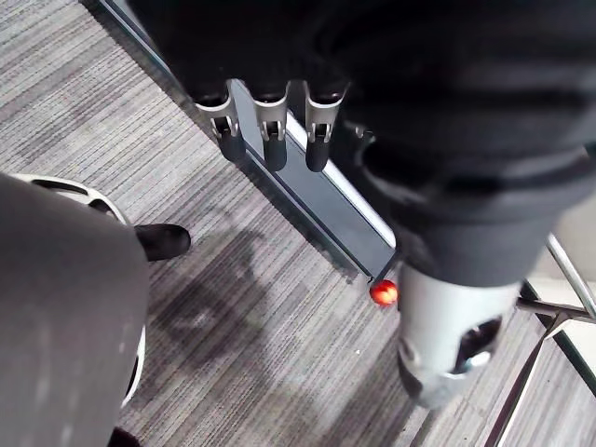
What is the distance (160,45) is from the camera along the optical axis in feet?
0.249

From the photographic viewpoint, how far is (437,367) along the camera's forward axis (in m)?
0.103

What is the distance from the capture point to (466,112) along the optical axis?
0.051 m

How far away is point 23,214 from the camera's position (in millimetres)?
145

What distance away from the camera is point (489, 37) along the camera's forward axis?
0.145 ft

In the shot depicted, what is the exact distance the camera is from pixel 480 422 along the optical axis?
71.9 cm

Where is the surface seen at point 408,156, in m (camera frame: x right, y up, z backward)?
(0.023, 0.017, -0.065)

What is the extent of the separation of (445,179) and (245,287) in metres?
0.541

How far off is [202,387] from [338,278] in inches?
13.37

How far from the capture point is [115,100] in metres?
0.527

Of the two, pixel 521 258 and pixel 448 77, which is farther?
pixel 521 258

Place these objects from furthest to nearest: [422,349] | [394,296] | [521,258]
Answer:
1. [394,296]
2. [422,349]
3. [521,258]

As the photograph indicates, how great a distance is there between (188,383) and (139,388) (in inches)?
3.21

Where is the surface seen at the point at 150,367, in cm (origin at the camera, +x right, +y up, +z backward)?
(-28.0, -24.4, -50.7)

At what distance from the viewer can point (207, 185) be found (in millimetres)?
564

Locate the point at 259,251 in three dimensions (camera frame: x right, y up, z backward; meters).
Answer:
(-0.097, -0.042, -0.581)

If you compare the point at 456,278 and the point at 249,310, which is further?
the point at 249,310

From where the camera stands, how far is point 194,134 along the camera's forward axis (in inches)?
22.21

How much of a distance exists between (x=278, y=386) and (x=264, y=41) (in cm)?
61.4

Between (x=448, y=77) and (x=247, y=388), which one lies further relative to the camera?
(x=247, y=388)

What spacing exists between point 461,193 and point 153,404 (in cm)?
62.5

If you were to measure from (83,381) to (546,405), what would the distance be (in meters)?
1.078

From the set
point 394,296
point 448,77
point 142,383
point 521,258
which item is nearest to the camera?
point 448,77
